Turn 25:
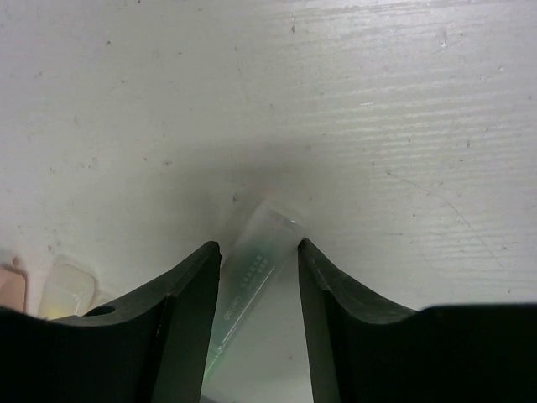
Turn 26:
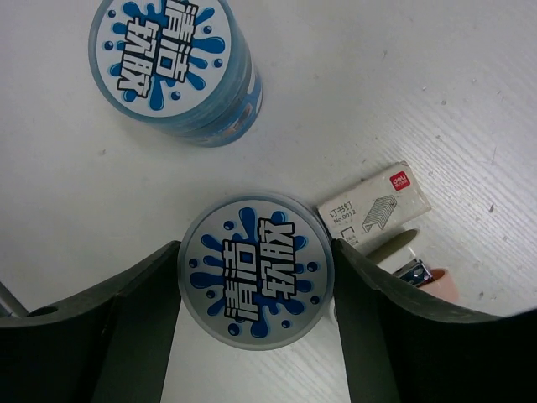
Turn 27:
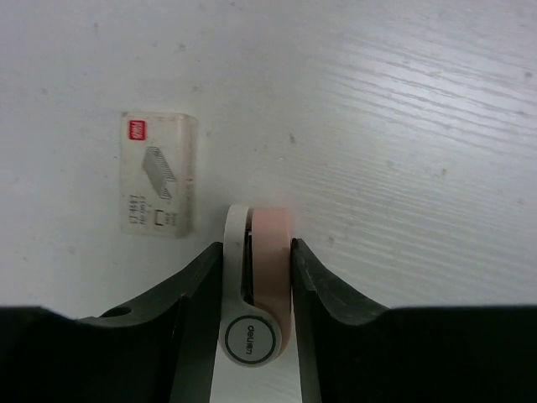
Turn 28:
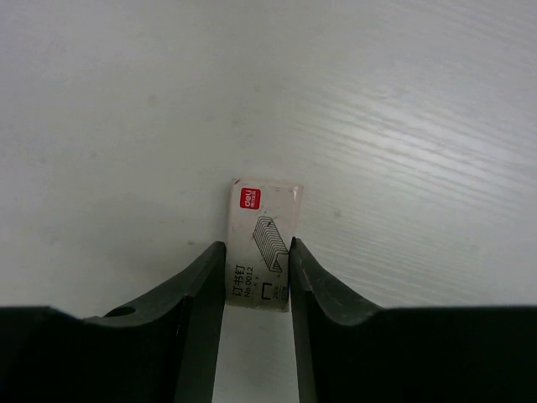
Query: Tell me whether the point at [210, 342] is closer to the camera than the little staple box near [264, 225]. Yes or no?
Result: Yes
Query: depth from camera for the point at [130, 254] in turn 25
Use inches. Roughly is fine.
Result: Looks like 6 inches.
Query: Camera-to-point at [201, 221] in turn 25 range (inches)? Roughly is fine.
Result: About 6 inches.
